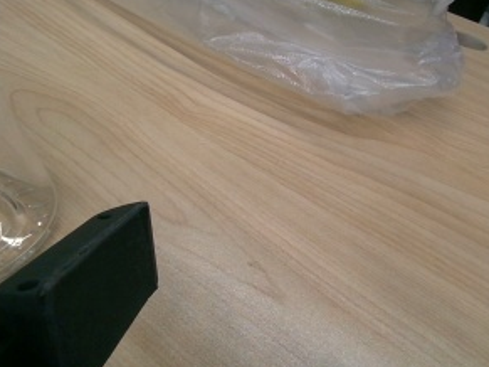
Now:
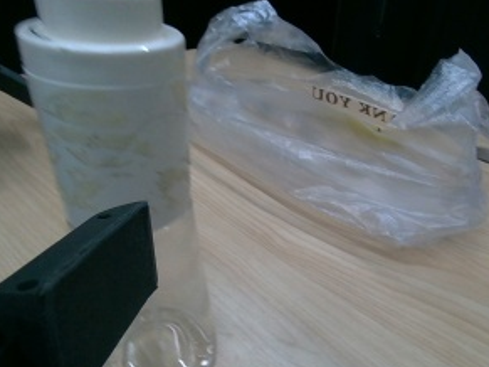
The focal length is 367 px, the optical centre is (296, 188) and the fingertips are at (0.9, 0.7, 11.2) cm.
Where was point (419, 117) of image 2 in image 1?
out of view
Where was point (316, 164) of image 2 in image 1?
out of view
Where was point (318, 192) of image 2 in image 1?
[242, 40]
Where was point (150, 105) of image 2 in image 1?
out of view
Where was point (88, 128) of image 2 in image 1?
out of view
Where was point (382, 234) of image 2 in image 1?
[324, 93]
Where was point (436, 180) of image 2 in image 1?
[399, 18]
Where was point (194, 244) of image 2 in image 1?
[57, 99]
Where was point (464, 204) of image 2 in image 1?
[435, 57]
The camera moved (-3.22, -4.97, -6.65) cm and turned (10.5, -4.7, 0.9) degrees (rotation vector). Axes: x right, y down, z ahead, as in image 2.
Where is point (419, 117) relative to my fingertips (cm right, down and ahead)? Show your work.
Same point in image 1: out of view, so can't triangulate
Depth by eye ≈ 25.6 cm
Right of the camera = (x - centre x) * depth / focal length = (419 - 296) * 25.6 / 367 = 8.6 cm
Down from the camera = (y - centre y) * depth / focal length = (117 - 188) * 25.6 / 367 = -5.0 cm
From the fingertips = (right, down, depth) - fingertips = (8.6, -5.0, 25.6) - (0.9, 0.7, 11.2) = (7.7, -5.7, 14.4) cm
If I closed now, would that point be between the fingertips? no
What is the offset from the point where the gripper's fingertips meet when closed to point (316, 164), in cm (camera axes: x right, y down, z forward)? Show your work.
Same point in image 1: out of view, so can't triangulate
Depth by eye ≈ 29.9 cm
Right of the camera = (x - centre x) * depth / focal length = (316 - 296) * 29.9 / 367 = 1.6 cm
Down from the camera = (y - centre y) * depth / focal length = (164 - 188) * 29.9 / 367 = -2.0 cm
From the fingertips = (right, down, depth) - fingertips = (1.6, -2.0, 29.9) - (0.9, 0.7, 11.2) = (0.7, -2.7, 18.7) cm
If I closed now, would that point be between the fingertips? no
